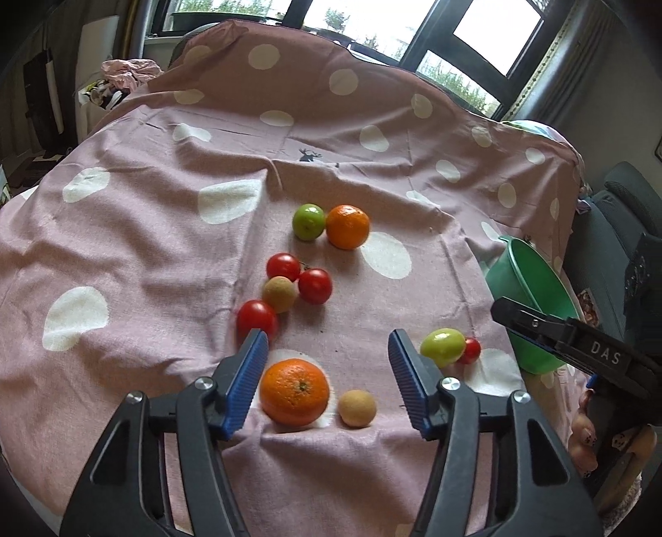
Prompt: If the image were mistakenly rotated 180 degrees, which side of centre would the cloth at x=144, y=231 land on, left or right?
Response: Right

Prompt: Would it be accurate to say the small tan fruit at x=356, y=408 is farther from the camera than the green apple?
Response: No

